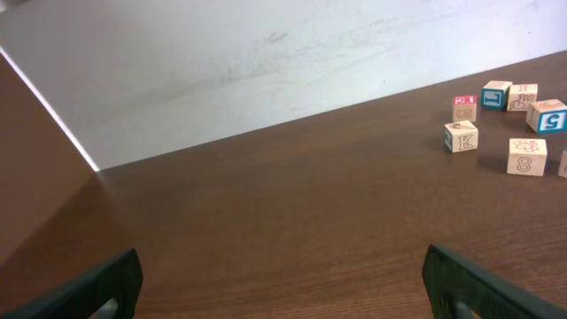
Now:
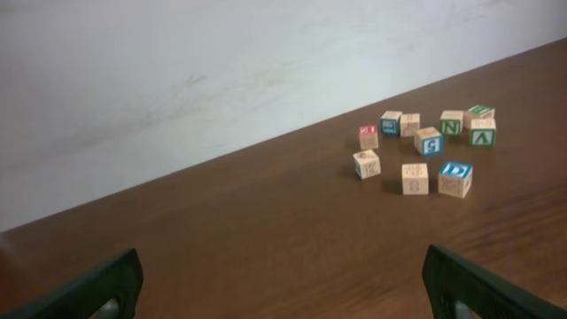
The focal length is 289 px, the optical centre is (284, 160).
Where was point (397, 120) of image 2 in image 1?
[505, 91]
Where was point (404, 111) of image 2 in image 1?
[515, 82]
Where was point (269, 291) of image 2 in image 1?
[338, 252]
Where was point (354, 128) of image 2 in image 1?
[447, 100]
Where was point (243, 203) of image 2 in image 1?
[314, 165]
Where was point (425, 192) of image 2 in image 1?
[539, 173]
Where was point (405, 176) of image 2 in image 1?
[513, 151]
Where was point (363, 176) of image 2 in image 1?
[455, 150]
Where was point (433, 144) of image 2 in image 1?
[555, 120]
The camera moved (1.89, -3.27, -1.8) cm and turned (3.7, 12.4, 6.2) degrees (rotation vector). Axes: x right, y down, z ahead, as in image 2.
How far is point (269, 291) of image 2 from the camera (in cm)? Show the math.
Match in image 1: (338, 252)
Lens distortion: small
Without the rotation = (338, 252) rotated by (-3.7, -12.4, -6.2) degrees = (286, 268)
Parallax in y = 268 - 291 = -23 px
Pixels from centre = 268 - 160 = 108 px
Depth = (focal length * move down - pixels from centre * move ahead) / parallax = (289 * (-3.27) - 108 * (-1.8)) / (-23) = (-945.03 - (-194.4)) / (-23) = -750.63 / (-23) = 32.6 cm
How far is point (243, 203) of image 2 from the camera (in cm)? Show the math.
Match in image 1: (314, 165)
Lens distortion: small
Without the rotation = (314, 165) rotated by (-3.7, -12.4, -6.2) degrees = (253, 184)
Parallax in y = 184 - 203 = -19 px
Pixels from centre = 184 - 160 = 24 px
Depth = (focal length * move down - pixels from centre * move ahead) / parallax = (289 * (-3.27) - 24 * (-1.8)) / (-19) = (-945.03 - (-43.2)) / (-19) = -901.83 / (-19) = 47.5 cm
